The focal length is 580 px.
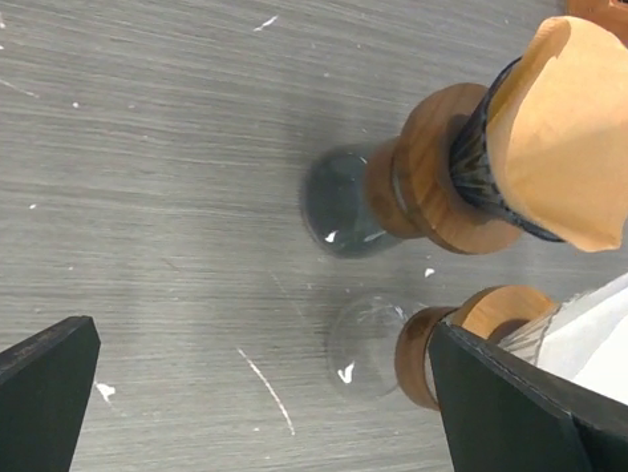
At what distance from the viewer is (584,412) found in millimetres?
88

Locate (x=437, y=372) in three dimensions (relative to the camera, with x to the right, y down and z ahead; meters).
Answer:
(0.031, 0.035, 0.146)

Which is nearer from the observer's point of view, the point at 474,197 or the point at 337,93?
the point at 474,197

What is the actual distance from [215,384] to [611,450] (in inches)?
13.86

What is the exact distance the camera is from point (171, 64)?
406 millimetres

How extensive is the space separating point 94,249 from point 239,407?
0.15m

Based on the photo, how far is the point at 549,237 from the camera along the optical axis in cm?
28.3

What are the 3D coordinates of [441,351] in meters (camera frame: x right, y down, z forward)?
(0.031, 0.028, 0.142)

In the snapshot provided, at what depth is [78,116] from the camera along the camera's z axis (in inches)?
14.64

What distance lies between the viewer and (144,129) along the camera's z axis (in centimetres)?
39.2

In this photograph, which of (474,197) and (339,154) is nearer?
(474,197)

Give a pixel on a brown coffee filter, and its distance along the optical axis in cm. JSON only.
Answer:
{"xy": [576, 130], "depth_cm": 26.7}

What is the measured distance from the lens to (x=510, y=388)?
10.2 centimetres

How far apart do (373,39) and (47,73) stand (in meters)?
0.26

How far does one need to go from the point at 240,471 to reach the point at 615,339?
0.867 feet

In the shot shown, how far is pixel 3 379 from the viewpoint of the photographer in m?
0.09

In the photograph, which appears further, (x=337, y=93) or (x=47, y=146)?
(x=337, y=93)

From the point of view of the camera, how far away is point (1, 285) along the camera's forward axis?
0.34 m
